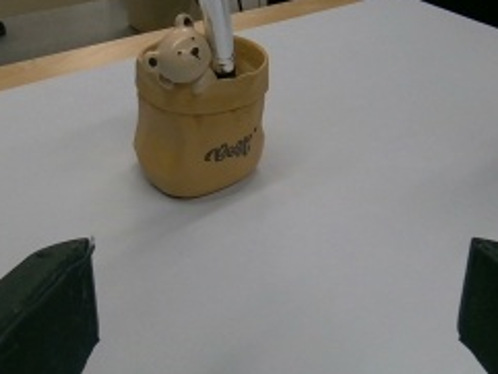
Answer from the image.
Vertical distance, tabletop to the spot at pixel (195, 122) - 5.5 cm
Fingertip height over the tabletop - 10.3 cm
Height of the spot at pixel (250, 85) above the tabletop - 7.0 cm
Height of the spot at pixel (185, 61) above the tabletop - 9.3 cm
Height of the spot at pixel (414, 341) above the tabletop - 0.0 cm
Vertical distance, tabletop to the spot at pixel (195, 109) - 6.4 cm
